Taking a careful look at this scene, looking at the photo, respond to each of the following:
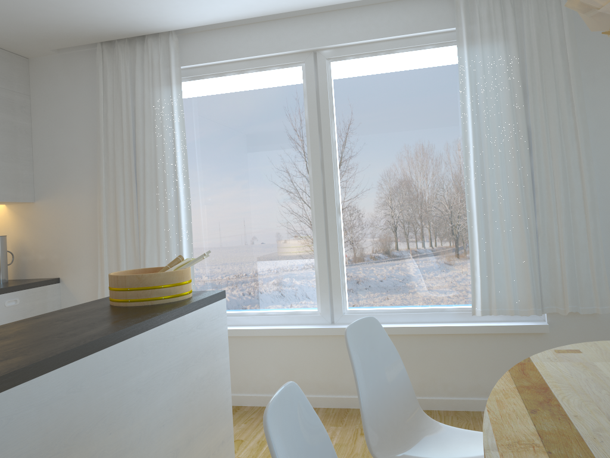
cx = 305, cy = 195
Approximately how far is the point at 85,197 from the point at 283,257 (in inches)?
63.9

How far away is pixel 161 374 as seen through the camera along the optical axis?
202cm

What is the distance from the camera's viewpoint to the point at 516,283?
126 inches

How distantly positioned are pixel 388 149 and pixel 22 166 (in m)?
2.80

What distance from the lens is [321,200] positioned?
12.1 ft

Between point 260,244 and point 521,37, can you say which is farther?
point 260,244

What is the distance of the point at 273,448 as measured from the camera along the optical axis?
1049 millimetres

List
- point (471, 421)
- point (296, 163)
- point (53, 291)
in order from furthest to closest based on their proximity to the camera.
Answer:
point (53, 291) → point (296, 163) → point (471, 421)

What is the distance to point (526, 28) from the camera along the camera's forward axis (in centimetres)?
328

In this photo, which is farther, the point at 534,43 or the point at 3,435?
the point at 534,43

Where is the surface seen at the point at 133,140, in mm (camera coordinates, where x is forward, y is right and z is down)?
(3903, -1272, -409)

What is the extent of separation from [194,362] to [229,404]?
472mm

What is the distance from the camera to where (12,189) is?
3.96 m

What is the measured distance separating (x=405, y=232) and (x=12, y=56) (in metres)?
3.25

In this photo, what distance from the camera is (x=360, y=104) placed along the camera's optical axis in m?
3.67

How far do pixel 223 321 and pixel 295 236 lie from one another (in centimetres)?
123

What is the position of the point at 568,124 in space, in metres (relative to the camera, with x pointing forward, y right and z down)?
(3.21, 1.60, -0.43)

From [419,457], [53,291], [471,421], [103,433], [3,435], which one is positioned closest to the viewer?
[3,435]

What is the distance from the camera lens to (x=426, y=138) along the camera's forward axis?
3.56 metres

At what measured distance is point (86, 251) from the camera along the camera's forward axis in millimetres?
4048

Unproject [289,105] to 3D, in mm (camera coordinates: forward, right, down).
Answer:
(3793, -114, -650)

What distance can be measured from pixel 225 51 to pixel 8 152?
1.80 m

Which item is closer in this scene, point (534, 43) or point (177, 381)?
point (177, 381)
